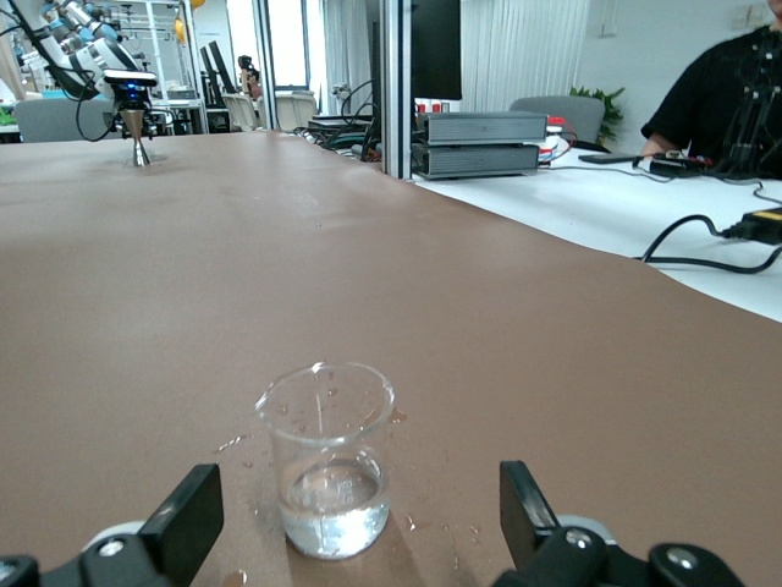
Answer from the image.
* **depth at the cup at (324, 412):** 22.7 cm
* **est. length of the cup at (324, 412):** 9.2 cm
